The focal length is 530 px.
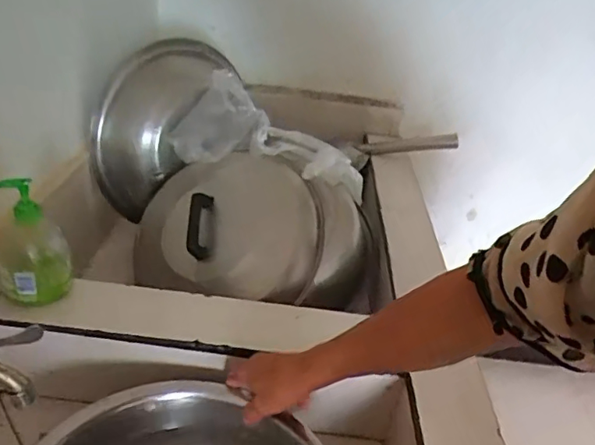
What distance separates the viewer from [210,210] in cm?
87.0

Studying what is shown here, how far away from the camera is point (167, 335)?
66.7 cm

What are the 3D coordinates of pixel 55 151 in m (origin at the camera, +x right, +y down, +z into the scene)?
(-0.395, -0.116, 0.856)

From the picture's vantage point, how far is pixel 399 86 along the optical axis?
1.401 m

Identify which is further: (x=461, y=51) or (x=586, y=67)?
(x=586, y=67)

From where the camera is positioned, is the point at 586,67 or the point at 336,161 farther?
the point at 586,67

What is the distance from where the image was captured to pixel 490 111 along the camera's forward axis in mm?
1401

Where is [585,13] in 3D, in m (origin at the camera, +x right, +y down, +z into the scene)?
(0.709, -0.515, 1.306)

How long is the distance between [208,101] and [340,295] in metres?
0.390

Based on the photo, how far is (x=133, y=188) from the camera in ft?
3.325

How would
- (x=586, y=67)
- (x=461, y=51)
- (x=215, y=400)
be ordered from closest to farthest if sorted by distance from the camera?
(x=215, y=400) → (x=461, y=51) → (x=586, y=67)

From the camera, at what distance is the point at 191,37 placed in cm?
105.3

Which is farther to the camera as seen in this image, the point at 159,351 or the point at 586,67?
the point at 586,67

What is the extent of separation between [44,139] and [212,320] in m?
0.410

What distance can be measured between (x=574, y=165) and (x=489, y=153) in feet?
0.966

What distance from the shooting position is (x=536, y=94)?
1429mm

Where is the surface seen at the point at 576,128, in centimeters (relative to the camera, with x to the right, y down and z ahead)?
(79.1, -26.8, 150.6)

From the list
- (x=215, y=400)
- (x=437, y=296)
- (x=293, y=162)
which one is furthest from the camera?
(x=293, y=162)

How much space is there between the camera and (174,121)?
0.934 meters

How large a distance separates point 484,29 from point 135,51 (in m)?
0.794

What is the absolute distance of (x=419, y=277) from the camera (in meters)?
1.248

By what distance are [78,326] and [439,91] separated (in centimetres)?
100.9

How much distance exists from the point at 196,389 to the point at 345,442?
0.702 feet
